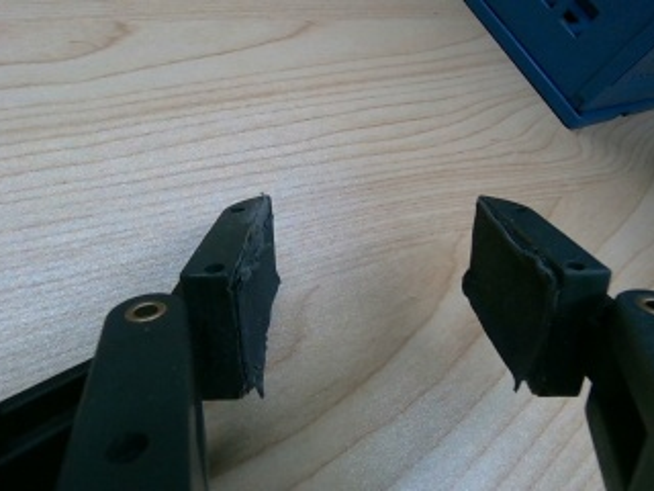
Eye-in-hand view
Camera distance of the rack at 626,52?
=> about 16.4 centimetres
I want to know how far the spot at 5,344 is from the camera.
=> about 8.5 centimetres
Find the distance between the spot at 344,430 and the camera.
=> about 9.7 centimetres
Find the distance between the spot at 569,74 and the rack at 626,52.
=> about 2.3 centimetres
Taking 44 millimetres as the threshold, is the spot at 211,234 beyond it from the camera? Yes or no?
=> yes
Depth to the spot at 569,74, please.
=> about 18.5 centimetres
